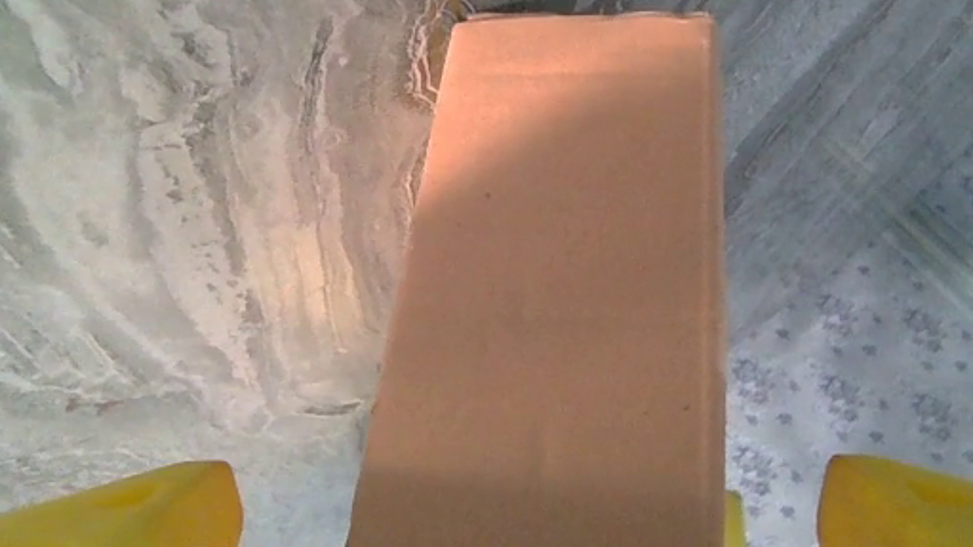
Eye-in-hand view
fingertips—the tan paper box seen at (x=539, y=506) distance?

That's about 0.014 meters.

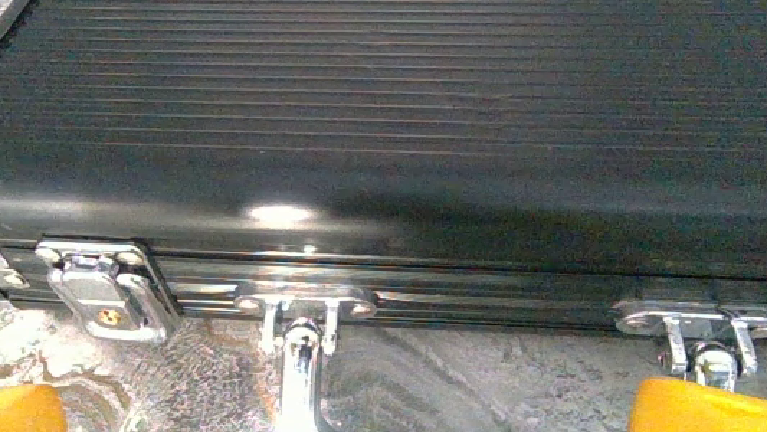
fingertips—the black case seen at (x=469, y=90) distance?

That's about 0.081 meters.

